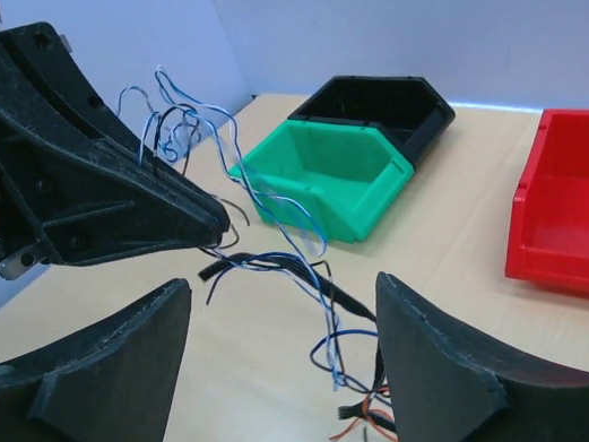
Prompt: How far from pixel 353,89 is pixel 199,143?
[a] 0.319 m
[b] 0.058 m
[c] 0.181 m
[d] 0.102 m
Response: a

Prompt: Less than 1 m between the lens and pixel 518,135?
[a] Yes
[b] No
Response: a

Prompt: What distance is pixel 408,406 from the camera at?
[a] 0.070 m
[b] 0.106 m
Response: b

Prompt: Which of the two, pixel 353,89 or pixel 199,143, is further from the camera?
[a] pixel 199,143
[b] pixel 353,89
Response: a

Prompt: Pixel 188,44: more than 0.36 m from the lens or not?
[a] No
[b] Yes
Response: b

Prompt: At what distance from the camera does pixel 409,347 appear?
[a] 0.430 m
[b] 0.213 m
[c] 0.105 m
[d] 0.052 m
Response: c

